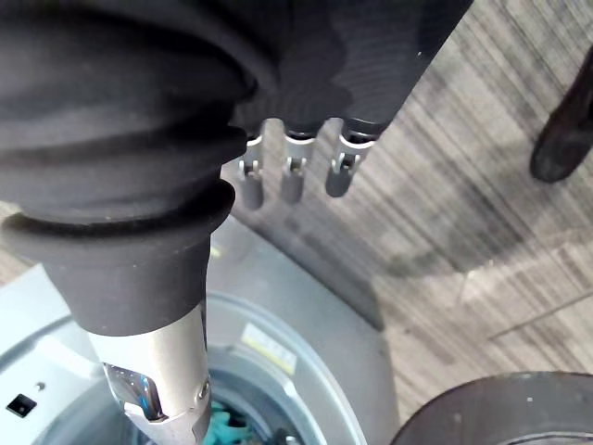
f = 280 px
Which is nearer to us in this shot, the surface at (x=146, y=163) or the surface at (x=353, y=86)?
A) the surface at (x=146, y=163)
B) the surface at (x=353, y=86)
=> A
Depth reading at the surface at (x=17, y=164)?
A) 41 mm
B) 58 mm
=> A
From the camera's viewpoint, is the surface at (x=78, y=209) closer in than the surface at (x=251, y=350)?
A) Yes
B) No
=> A
Camera-to-surface at (x=339, y=191) range?
A) 123 mm
B) 312 mm
C) 196 mm
=> C
